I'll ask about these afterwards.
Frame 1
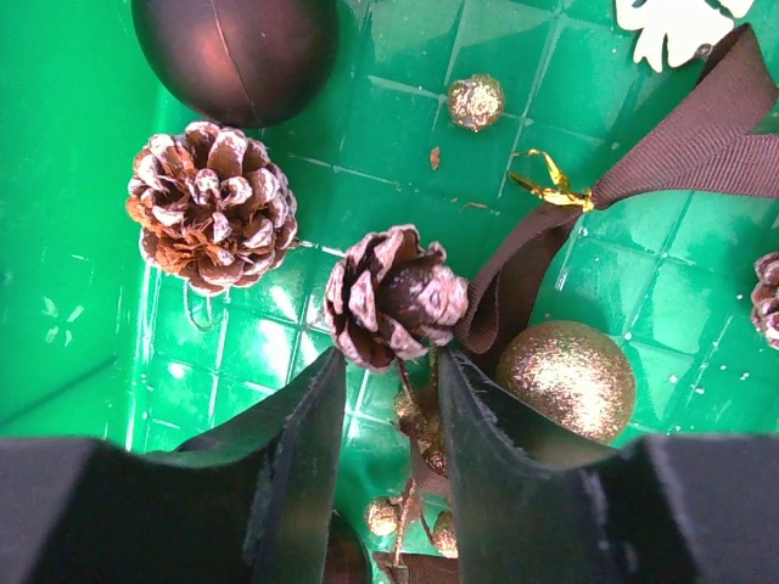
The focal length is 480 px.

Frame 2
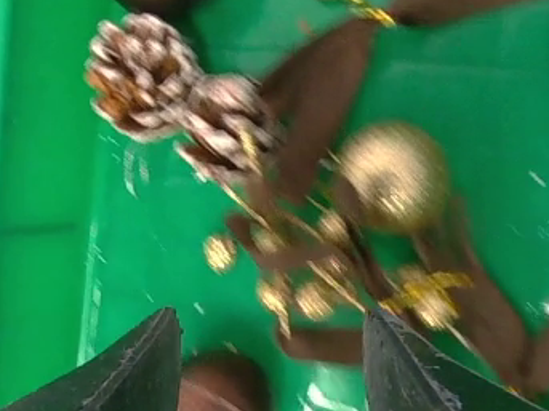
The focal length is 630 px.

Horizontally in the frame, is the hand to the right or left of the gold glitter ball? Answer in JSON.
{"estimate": "left"}
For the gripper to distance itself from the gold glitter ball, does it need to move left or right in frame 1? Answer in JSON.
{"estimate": "left"}
